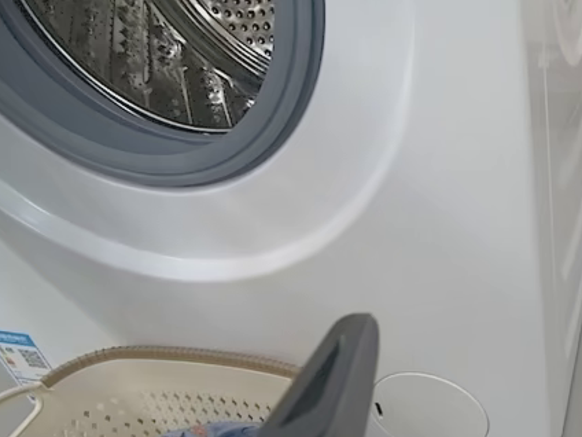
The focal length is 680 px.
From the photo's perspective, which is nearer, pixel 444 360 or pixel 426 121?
pixel 426 121

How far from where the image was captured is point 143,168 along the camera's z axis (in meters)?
0.56

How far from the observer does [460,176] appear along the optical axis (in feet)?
1.35

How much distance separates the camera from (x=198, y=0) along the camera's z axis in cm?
70.0

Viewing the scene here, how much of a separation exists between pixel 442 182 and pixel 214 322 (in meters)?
0.26

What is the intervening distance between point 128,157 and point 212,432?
0.817 feet

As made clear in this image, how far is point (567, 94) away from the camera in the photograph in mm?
479

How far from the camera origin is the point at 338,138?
459mm

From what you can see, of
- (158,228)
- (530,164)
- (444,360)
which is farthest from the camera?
(158,228)

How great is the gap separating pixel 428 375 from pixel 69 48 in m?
0.38

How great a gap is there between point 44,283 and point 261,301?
8.26 inches

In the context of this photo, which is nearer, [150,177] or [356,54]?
[356,54]

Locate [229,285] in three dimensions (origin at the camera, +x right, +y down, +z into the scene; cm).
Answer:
(-4.5, 5.1, 56.3)

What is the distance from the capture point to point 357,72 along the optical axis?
0.42m

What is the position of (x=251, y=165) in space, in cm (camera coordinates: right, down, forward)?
(-2.6, -3.8, 51.2)

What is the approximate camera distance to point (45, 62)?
1.938 ft

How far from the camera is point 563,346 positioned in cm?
54.2

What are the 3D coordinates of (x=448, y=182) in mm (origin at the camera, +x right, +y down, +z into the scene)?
(95, -23, 418)

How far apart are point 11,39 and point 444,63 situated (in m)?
0.35

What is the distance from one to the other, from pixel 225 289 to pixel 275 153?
0.424 feet

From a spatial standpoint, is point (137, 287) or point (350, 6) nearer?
point (350, 6)

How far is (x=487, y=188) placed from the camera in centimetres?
40.6

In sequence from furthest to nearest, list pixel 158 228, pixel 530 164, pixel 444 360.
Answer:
pixel 158 228
pixel 444 360
pixel 530 164
